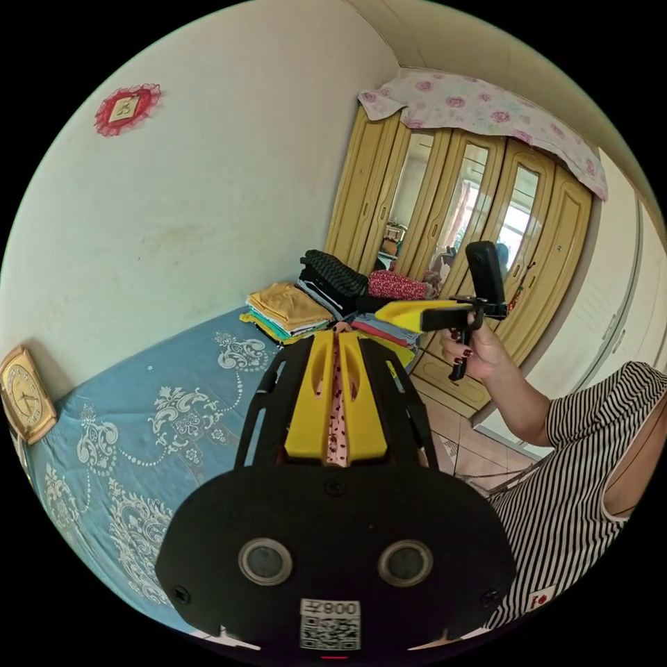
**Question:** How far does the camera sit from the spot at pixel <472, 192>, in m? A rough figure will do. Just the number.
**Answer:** 0.93

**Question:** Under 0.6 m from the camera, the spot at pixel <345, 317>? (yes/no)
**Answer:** No.

